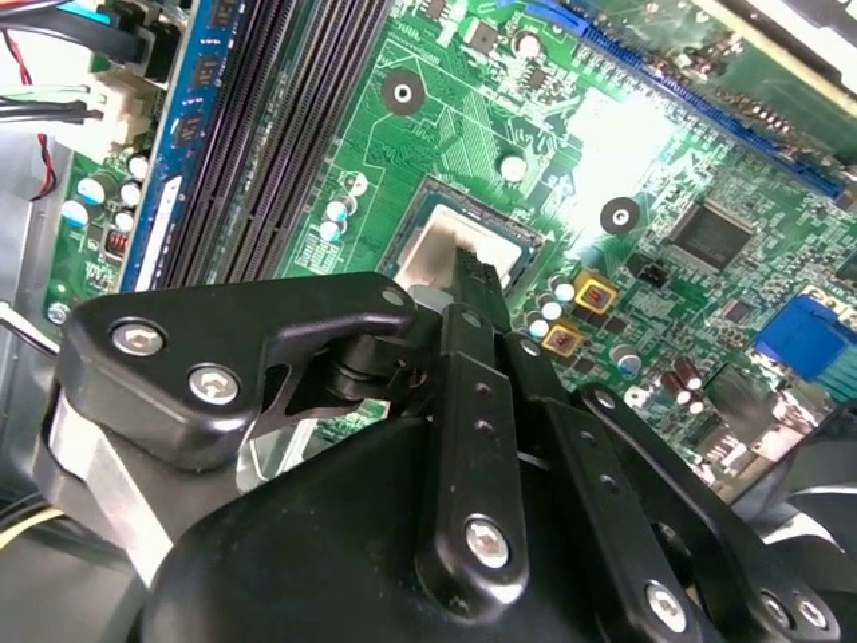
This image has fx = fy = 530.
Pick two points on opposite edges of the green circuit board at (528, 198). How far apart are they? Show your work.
Physical span ≈ 15.3 cm
Opposite edges: (347, 118), (776, 309)
Apparent span = √((776 − 347)² + (309 − 118)²) = 470 px
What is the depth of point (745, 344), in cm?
18.5
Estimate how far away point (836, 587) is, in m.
0.122
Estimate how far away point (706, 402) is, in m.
0.196
